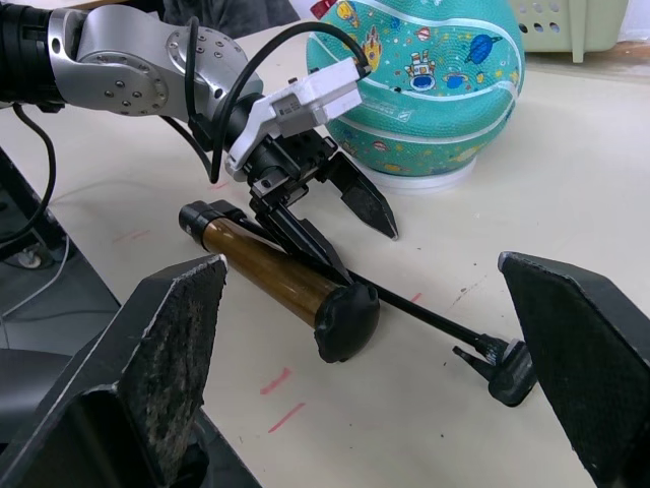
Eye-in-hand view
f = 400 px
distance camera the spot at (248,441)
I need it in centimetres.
~19.5 centimetres
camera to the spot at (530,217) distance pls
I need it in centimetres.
~28.4 centimetres
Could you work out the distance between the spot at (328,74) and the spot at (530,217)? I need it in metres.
~0.177 metres
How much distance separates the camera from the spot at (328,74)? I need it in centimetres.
~21.9 centimetres
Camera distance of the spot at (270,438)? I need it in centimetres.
~19.5 centimetres
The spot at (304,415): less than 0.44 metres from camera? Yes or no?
yes
